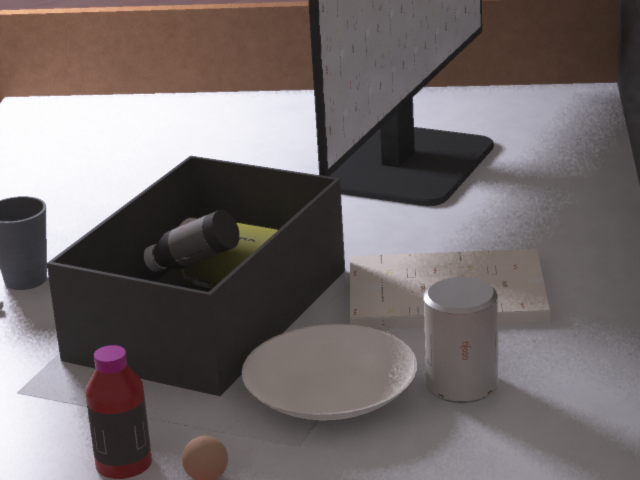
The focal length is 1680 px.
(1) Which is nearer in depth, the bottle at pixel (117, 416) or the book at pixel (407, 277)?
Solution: bottle
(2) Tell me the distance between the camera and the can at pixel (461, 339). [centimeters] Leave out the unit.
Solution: 167
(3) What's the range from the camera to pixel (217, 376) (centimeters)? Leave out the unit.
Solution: 173
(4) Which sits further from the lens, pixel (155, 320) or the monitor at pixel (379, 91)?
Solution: monitor at pixel (379, 91)
